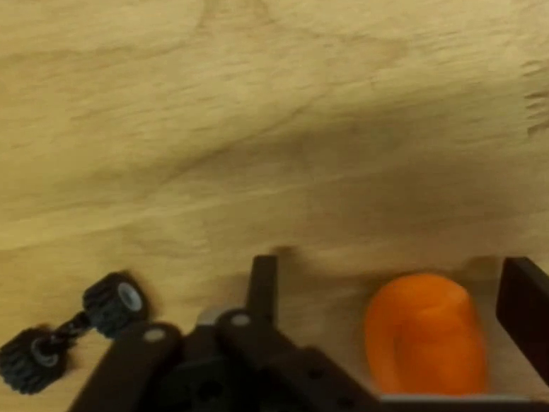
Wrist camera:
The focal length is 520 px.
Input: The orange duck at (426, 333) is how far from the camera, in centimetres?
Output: 14.8 cm
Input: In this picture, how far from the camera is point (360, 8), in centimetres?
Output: 16.5 cm
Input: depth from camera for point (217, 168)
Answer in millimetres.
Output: 176 mm
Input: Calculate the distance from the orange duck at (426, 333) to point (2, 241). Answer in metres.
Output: 0.149 m
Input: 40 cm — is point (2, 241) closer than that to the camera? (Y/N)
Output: Y
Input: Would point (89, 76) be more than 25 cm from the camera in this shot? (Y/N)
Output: N
